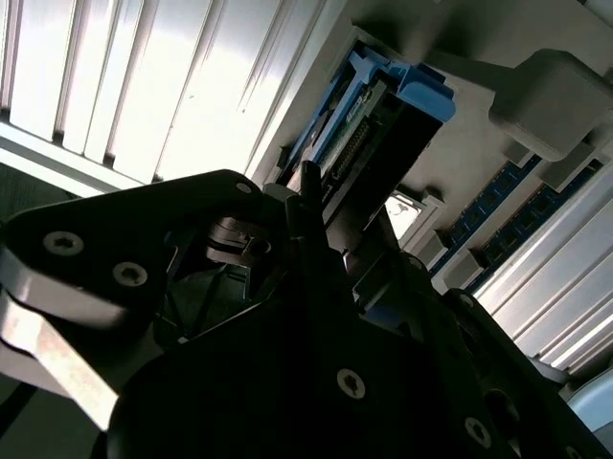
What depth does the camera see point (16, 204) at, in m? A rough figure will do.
Roughly 1.27 metres from the viewpoint.
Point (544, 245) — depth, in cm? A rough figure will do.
32 centimetres.
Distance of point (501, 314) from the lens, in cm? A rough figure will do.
About 36 centimetres.
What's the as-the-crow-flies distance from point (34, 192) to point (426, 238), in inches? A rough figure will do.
54 inches or so.
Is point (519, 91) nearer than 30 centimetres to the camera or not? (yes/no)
yes
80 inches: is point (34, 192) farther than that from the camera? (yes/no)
no
